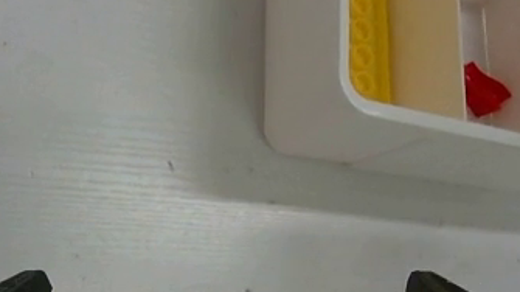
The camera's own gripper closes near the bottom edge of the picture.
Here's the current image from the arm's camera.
The tray at pixel column 303, row 55 sits 15.4 cm from the gripper's fingertips.
